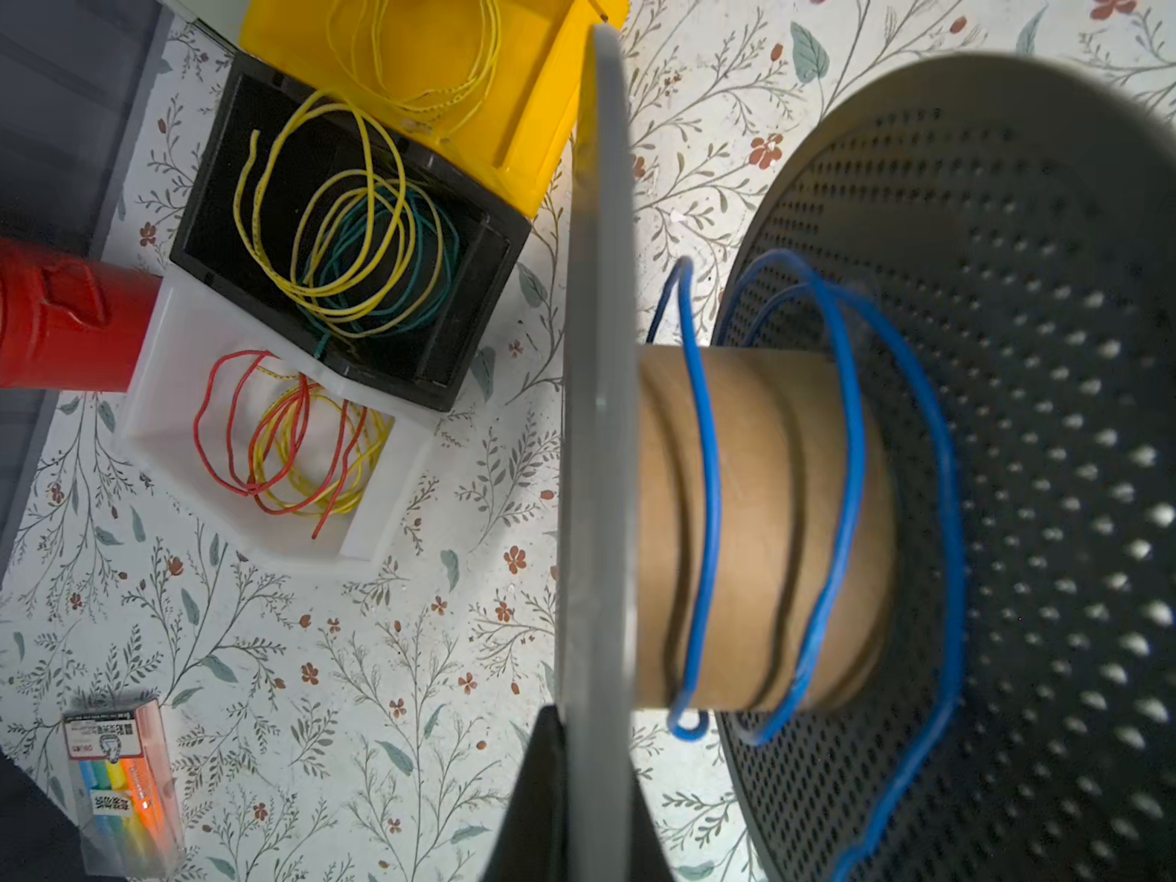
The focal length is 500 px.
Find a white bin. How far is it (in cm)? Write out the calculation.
Position in the image: (198, 329)
Edge pixels: (136, 368), (400, 516)
Size in pixels = √((400 - 136)² + (516 - 368)²) = 303 px
Physical size ≈ 18.6 cm
Distance from the camera = focal length × physical size / size in pixels = 500 × 18.6 / 303 = 30.7 cm
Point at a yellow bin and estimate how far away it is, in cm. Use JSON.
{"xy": [426, 57], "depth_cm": 33.1}
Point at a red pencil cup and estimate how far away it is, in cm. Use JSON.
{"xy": [74, 308], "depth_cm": 32.6}
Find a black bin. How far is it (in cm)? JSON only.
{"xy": [411, 364], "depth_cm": 31.1}
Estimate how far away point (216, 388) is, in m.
0.35
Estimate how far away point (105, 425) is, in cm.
43.3
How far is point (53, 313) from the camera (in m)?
0.32
